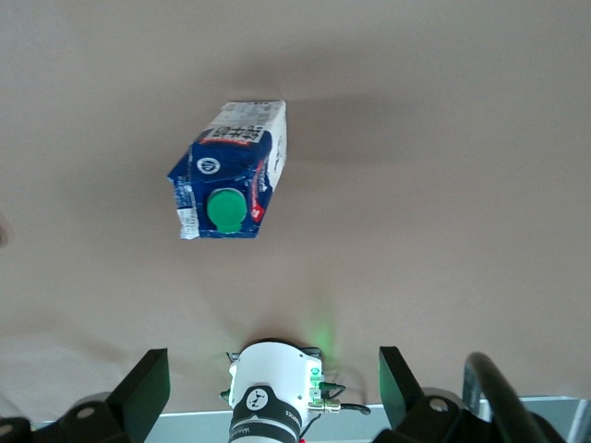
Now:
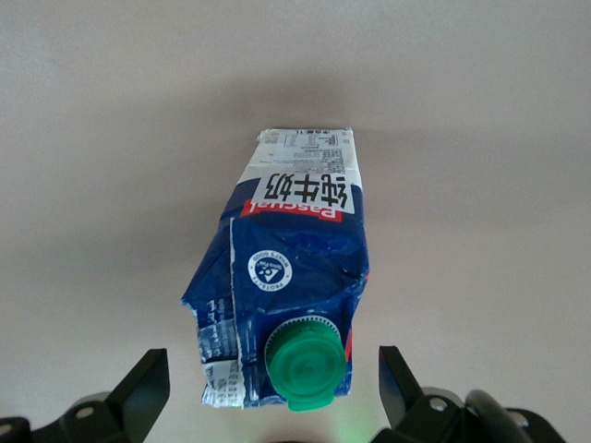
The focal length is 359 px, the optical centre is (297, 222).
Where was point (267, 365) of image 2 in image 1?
[207, 209]
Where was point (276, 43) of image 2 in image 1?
[230, 45]
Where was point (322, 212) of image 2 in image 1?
[239, 141]
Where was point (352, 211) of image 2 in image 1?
[257, 142]
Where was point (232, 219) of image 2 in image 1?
[192, 144]
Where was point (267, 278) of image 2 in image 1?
[207, 169]
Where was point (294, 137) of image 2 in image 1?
[244, 106]
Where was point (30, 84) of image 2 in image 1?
[73, 77]
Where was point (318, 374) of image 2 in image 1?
[231, 212]
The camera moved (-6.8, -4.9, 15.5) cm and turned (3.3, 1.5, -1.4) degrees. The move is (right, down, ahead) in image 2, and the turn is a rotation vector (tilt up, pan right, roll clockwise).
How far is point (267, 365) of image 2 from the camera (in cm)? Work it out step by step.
In image 1: (207, 209)
Lens distortion: small
Without the rotation = (207, 209) rotated by (-3.3, -1.5, 1.4) degrees = (197, 227)
Shift in y = 227 - 365 = -138 px
Pixels from centre = 227 - 222 = 5 px
Depth = (focal length * move down - pixels from centre * move ahead) / shift = (359 * (-4.9) - 5 * 15.5) / (-138) = (-1759.1 - 77.5) / (-138) = -1836.6 / (-138) = 13.3 cm
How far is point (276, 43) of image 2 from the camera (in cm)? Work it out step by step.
In image 1: (230, 45)
Lens distortion: small
Without the rotation = (230, 45) rotated by (-3.3, -1.5, 1.4) degrees = (226, 68)
Shift in x = 226 - 276 = -50 px
Pixels from centre = 226 - 297 = -71 px
Depth = (focal length * move right - pixels from centre * move ahead) / shift = (359 * (-6.8) - (-71) * 15.5) / (-50) = (-2441.2 - (-1100.5)) / (-50) = -1340.7 / (-50) = 26.8 cm
